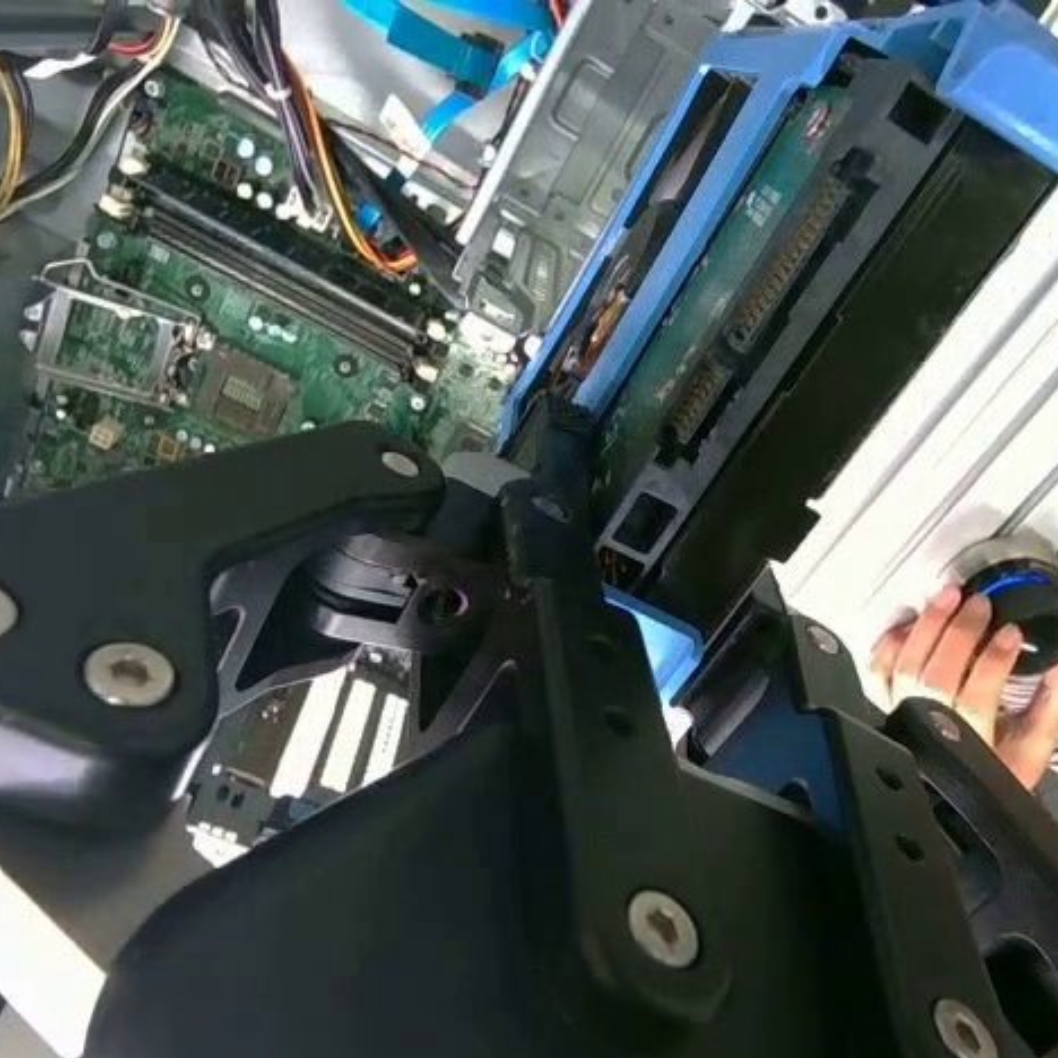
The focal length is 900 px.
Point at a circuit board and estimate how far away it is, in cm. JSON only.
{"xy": [674, 378], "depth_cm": 13.1}
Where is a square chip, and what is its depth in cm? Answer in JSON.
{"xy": [247, 394], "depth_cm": 44.1}
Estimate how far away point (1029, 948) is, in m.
0.097
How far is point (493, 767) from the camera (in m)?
0.083
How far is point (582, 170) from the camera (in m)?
0.402
